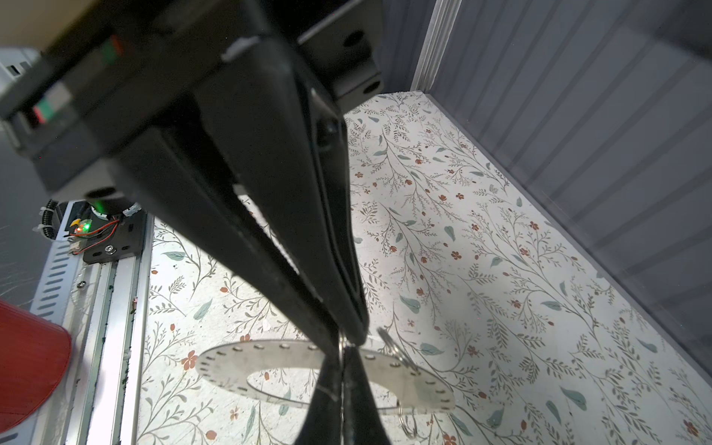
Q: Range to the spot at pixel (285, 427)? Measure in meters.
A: Somewhere near 0.278 meters.
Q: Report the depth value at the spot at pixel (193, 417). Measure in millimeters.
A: 270 millimeters or so.
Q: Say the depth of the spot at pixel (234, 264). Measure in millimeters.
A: It's 67 millimeters away.
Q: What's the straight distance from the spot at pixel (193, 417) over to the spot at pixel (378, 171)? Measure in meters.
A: Looks like 0.464 meters.
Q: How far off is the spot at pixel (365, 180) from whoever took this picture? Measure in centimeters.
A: 52.2 centimeters, roughly.
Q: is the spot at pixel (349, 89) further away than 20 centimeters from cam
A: no
